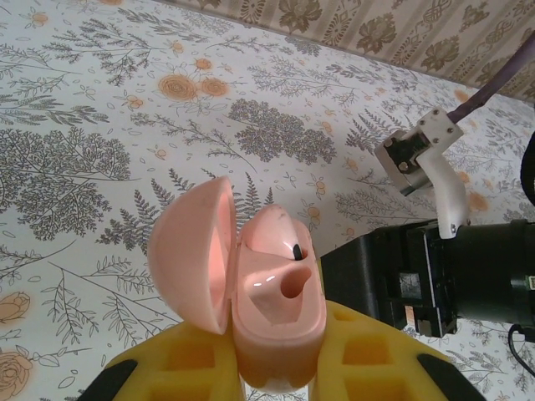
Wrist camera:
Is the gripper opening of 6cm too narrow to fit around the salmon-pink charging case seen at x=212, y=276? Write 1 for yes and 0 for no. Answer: 0
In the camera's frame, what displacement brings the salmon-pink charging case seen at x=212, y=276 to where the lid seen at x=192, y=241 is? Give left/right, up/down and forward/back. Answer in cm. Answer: left: 0.4cm / up: 0.6cm / forward: 0.2cm
